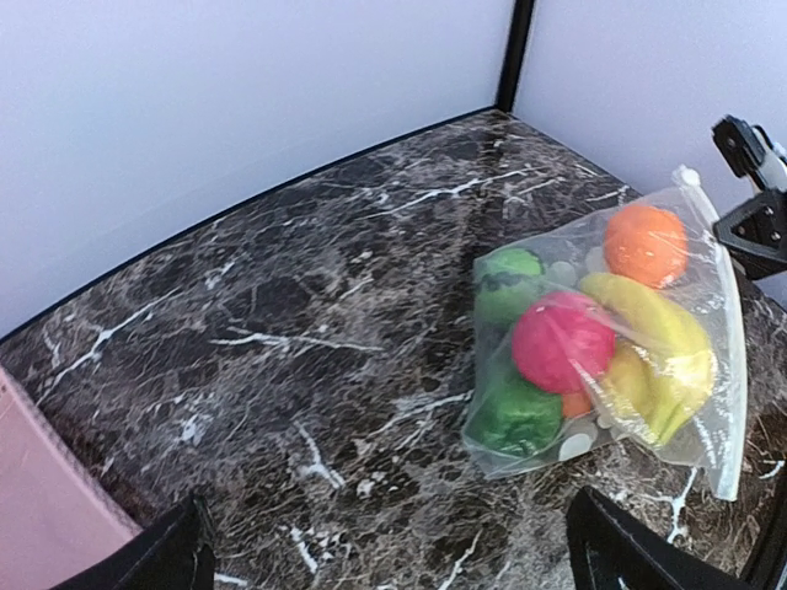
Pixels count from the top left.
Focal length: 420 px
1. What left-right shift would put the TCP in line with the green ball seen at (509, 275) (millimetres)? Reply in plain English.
The left-right offset of the green ball seen at (509, 275) with respect to the end effector is 110mm right.
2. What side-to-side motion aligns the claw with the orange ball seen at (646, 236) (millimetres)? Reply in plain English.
For the fingers to line up with the orange ball seen at (646, 236), the hand should shift 197mm right.
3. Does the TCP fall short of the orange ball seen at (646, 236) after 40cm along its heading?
Nope
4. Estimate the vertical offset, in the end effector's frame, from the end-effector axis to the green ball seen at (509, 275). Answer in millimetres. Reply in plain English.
The TCP, moving up or down in the end effector's frame to center on the green ball seen at (509, 275), needs to go 46mm down.
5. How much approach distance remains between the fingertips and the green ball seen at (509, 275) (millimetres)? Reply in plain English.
The approach-axis offset between the TCP and the green ball seen at (509, 275) is 283mm.
